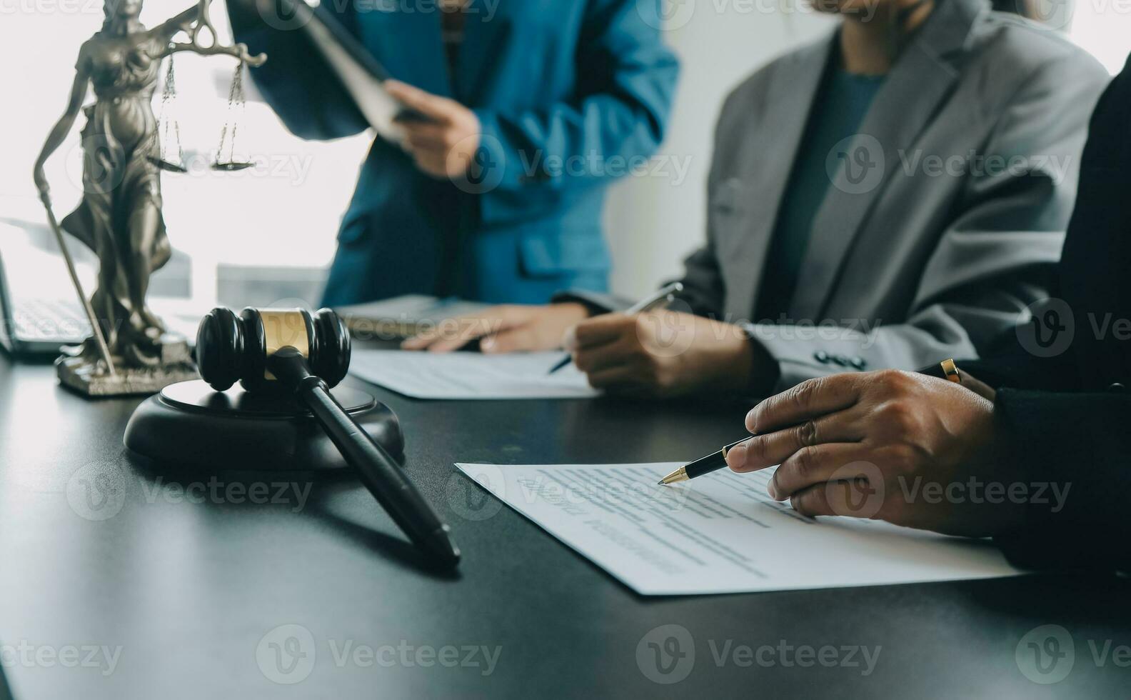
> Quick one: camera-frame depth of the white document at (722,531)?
about 557 mm
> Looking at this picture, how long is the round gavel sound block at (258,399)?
about 113 mm
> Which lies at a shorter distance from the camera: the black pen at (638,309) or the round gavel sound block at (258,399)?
the round gavel sound block
